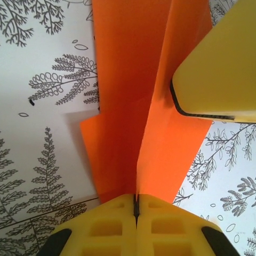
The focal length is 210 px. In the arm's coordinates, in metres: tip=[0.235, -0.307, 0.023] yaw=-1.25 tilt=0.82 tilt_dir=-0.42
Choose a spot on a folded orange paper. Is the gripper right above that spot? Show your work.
Folded orange paper: pixel (120, 107)
Spot straight below the gripper: (125, 200)
Gap right in the picture ~ -0.005 m
Gap up in the picture ~ 0.045 m
Picture right, in the arm's axes = (cos(yaw), sin(yaw)) = (cos(-1.25), sin(-1.25)) = (0.315, -0.949)
Picture up, in the arm's axes = (-sin(yaw), cos(yaw)) = (0.949, 0.315)
Move = gap right * picture right + gap up * picture up = -0.005 * (0.315, -0.949) + 0.045 * (0.949, 0.315) = (0.041, 0.019) m
New position = tip + move = (0.235, -0.307) + (0.041, 0.019) = (0.276, -0.288) m
Distance to move = sqrt(0.041**2 + 0.019**2) = 0.045 m
Lined up (within 0.02 m)? 0.045 >= 0.02, so no
